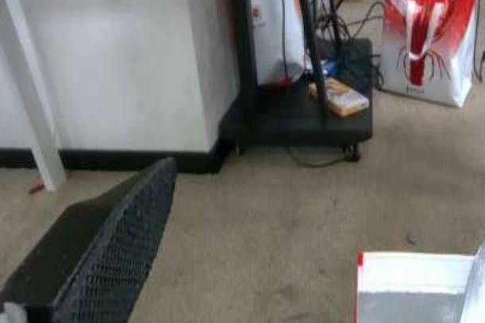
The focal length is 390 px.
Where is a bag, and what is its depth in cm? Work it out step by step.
Pixel: (431, 7)
Edges: (383, 32), (474, 39)
Size in the image = √((474 - 383)² + (39 - 32)²) = 91 px
Actual size ≈ 28.1 cm
Distance = focal length · actual size / size in the image = 390 · 28.1 / 91 = 120.4 cm
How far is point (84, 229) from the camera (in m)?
0.080
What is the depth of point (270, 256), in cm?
77.8
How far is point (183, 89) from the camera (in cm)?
95.6
